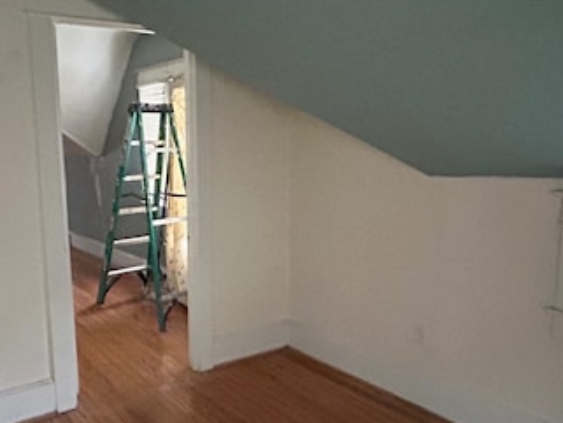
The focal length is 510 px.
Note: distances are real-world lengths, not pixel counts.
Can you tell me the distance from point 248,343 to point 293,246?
717 mm

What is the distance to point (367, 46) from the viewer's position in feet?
5.59

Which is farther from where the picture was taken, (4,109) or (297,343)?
(297,343)

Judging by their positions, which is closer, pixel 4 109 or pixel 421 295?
pixel 4 109

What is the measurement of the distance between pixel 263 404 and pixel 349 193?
1309 mm

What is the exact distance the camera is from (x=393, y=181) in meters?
2.88

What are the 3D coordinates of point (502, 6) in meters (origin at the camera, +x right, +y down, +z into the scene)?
(0.52, -0.49, 1.33)

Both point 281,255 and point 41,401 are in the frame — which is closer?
point 41,401

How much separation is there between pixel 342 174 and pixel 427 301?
88 centimetres

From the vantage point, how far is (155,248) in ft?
13.0

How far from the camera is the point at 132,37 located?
463 centimetres

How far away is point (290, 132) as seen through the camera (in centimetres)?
341

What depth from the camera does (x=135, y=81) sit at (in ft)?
15.7

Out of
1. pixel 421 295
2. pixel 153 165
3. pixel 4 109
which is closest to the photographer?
pixel 4 109

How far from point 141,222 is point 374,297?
3031 mm

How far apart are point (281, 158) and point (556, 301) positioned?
176 cm

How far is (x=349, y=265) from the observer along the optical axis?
3148mm

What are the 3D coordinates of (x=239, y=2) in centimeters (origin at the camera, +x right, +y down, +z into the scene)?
(-15, -71, 179)

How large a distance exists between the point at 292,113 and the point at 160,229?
6.11ft

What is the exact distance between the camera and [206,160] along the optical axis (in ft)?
9.90

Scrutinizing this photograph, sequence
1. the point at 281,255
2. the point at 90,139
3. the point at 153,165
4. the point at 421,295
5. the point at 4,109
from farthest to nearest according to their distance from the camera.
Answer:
the point at 90,139 → the point at 153,165 → the point at 281,255 → the point at 421,295 → the point at 4,109

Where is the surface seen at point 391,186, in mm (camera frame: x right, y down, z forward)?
(584, -125, 2892)

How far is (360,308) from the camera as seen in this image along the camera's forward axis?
122 inches
